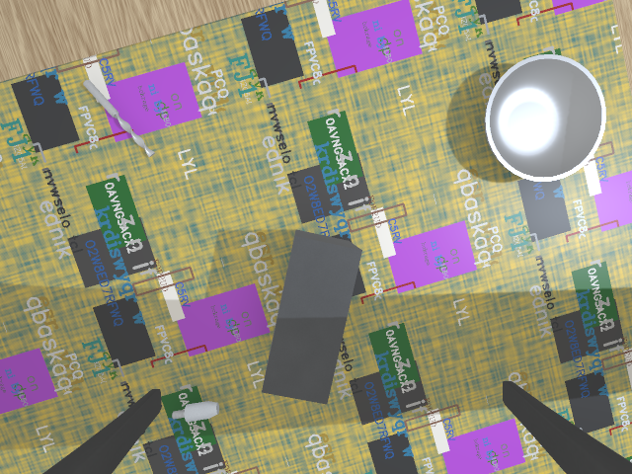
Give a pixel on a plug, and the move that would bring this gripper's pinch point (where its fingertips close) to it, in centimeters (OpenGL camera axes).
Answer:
(197,411), offset (-9.4, -8.1, -15.6)

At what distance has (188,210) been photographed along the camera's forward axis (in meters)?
0.270

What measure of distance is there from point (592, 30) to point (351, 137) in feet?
0.659

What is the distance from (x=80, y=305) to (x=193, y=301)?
0.084 m

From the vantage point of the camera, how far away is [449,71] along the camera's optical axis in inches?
10.64

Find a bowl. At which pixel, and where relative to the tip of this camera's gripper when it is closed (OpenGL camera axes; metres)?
[545,118], offset (0.169, 0.141, -0.157)

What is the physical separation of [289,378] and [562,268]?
231 mm

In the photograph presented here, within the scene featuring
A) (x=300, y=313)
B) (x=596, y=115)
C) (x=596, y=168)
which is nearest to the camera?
(x=300, y=313)

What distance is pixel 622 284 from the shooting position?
0.292 meters

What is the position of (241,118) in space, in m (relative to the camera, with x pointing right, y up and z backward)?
(-0.055, 0.088, -0.266)

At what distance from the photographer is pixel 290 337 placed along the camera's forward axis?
0.221 metres

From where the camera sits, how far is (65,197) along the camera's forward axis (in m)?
0.265

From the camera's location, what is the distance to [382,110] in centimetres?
27.0

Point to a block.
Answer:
(311,317)

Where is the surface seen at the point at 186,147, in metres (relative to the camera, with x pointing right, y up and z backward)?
(-0.096, 0.066, -0.266)

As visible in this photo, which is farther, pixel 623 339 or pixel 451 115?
pixel 623 339

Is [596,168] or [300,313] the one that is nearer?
[300,313]

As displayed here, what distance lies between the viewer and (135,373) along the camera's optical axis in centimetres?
27.9

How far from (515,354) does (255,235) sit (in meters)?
0.230

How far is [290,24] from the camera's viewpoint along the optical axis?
0.262 m
